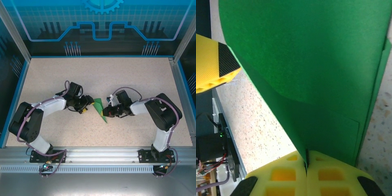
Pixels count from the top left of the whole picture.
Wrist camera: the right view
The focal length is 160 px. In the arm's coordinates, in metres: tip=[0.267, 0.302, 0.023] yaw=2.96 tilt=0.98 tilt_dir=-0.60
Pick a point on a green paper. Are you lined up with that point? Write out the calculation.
Green paper: at (316, 61)
Spot straight below the gripper: (327, 151)
Error right in the image ≈ 0.006 m, ignoring height (the point only appears left of the landing spot because of the viewpoint)
Error up in the image ≈ 0.055 m
Image right, in the arm's axes = (cos(yaw), sin(yaw)) = (cos(2.96), sin(2.96)) = (-0.984, 0.181)
Image up, in the arm's axes = (-sin(yaw), cos(yaw)) = (-0.181, -0.984)
Move = error right × image right + error up × image up = 0.006 × (-0.984, 0.181) + 0.055 × (-0.181, -0.984) = (-0.016, -0.053) m
Goal = tip + move = (0.267, 0.302) + (-0.016, -0.053) = (0.251, 0.249) m
Length of the move = √((-0.016)² + (-0.053)²) = 0.055 m
Lined up (within 0.02 m)? 0.055 ≥ 0.02, so no
